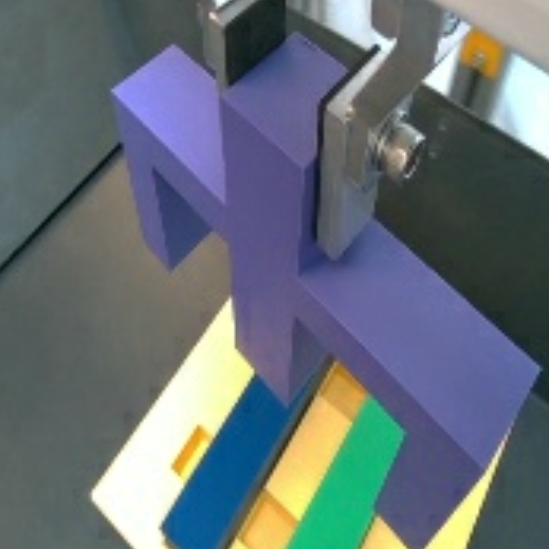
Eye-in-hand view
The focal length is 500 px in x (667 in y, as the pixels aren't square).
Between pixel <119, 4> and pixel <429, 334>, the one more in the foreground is pixel <429, 334>.
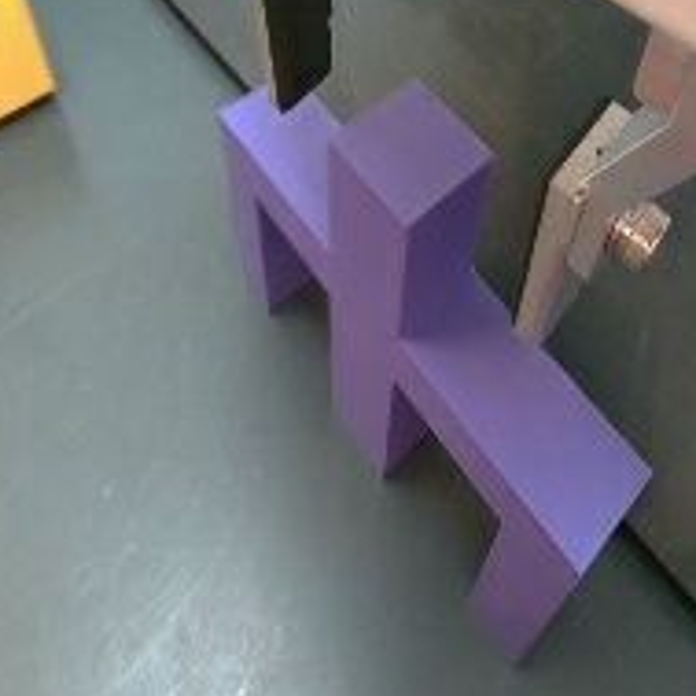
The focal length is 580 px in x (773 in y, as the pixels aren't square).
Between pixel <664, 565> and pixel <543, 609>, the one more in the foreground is pixel <543, 609>.
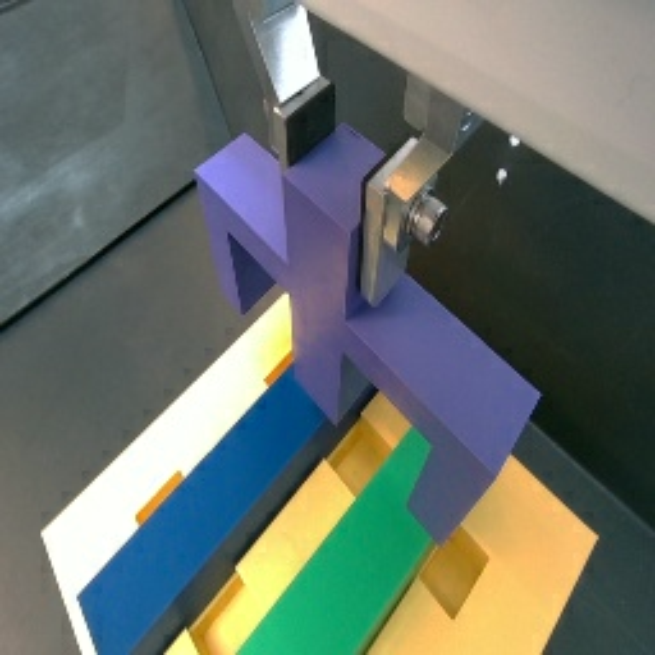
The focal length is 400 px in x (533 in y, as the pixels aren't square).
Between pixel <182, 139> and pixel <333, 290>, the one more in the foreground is pixel <333, 290>.
